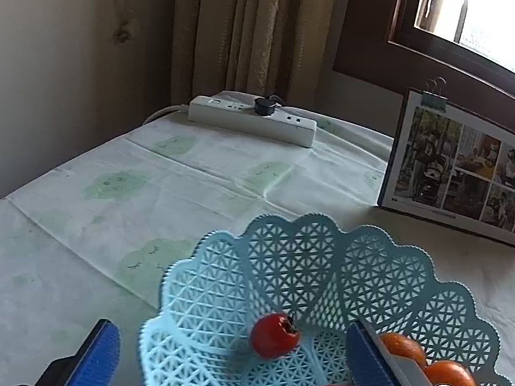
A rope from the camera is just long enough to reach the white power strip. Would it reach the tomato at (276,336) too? Yes.
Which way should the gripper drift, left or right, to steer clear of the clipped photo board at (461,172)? Left.
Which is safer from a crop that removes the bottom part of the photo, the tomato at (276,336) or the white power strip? The white power strip.
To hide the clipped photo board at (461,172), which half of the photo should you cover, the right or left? Right.
